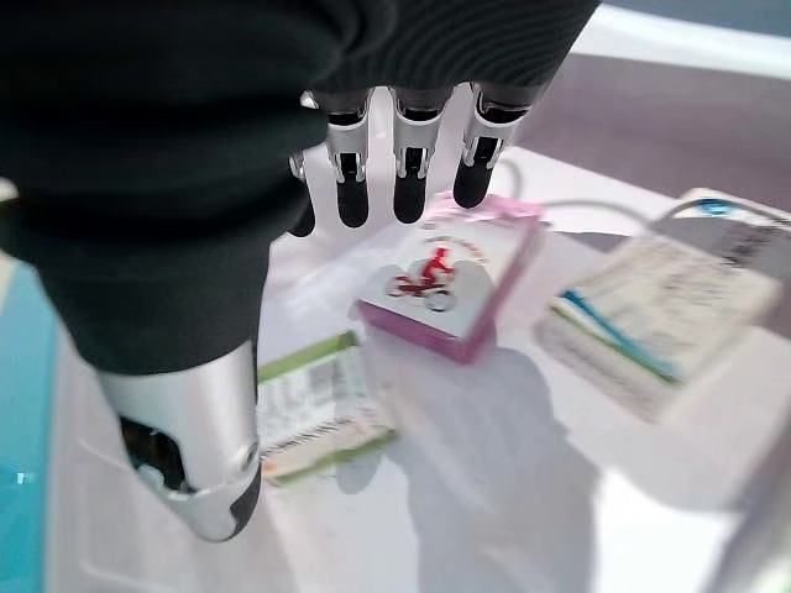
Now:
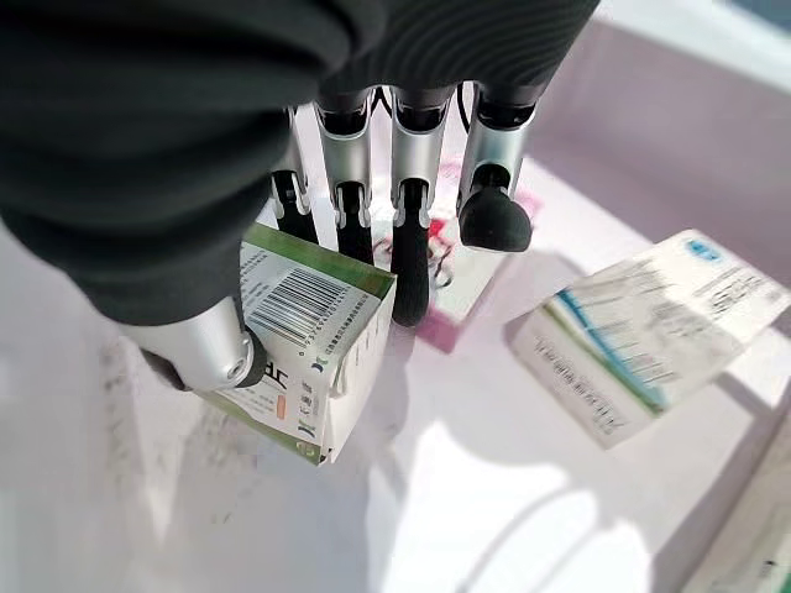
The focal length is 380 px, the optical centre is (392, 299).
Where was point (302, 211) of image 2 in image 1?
moved
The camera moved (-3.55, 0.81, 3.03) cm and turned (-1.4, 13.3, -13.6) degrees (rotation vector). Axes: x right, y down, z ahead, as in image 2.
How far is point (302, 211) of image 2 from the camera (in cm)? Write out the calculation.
In image 1: it moved, so can't triangulate
Estimated depth ≈ 13.4 cm
